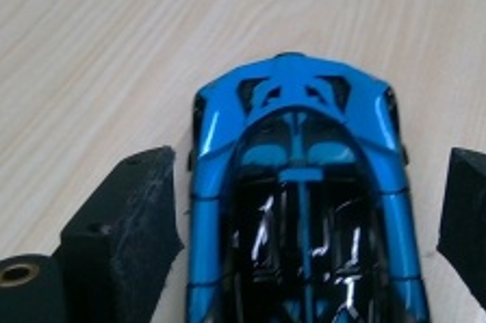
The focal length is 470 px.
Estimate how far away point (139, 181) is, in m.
0.084
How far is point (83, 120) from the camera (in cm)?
18.4
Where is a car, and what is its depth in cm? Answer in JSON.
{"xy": [302, 215], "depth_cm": 12.4}
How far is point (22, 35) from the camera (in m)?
0.209
